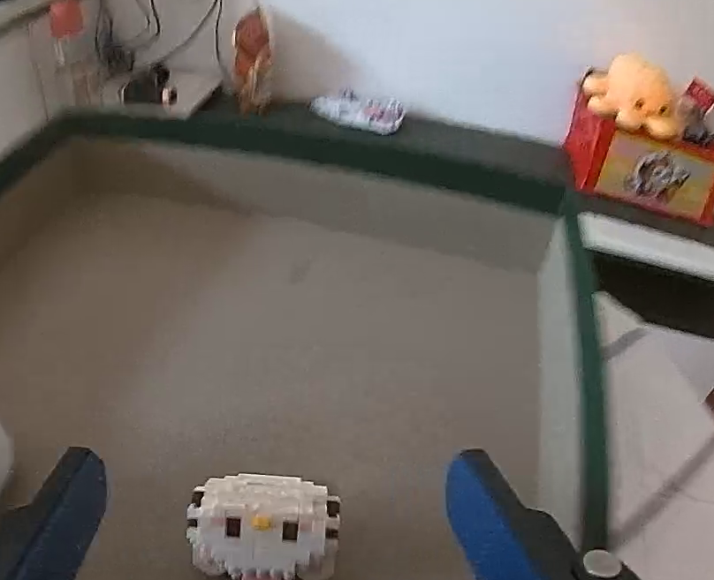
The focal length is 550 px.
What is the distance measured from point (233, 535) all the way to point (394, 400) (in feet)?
0.306

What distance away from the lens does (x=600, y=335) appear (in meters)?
0.171

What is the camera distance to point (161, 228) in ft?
0.916

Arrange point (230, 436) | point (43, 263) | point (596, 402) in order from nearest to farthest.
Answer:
point (596, 402) → point (230, 436) → point (43, 263)

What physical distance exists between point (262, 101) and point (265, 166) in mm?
946

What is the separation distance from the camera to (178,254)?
0.265 m

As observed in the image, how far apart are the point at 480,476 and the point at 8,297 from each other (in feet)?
0.774

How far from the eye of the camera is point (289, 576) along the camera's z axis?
0.458 ft

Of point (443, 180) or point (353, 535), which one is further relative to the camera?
point (443, 180)

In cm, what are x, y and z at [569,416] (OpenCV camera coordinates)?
(7.4, 4.2, 17.3)

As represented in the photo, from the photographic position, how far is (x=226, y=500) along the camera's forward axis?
14.0 cm

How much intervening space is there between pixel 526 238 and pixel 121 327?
0.647 feet

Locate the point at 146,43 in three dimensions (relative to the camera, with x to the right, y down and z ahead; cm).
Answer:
(-47.7, -59.3, 112.7)

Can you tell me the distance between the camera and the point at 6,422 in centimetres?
18.1

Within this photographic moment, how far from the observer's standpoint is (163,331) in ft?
0.740

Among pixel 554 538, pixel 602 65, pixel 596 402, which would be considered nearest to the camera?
pixel 554 538

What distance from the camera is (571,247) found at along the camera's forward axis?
0.741 ft

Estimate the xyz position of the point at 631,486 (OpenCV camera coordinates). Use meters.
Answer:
(0.113, 0.076, 0.190)

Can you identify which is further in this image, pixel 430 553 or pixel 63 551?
pixel 430 553

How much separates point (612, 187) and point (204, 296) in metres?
0.968

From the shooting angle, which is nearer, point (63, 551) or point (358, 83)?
point (63, 551)

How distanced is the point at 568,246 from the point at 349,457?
13.0cm

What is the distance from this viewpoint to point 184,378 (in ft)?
0.685
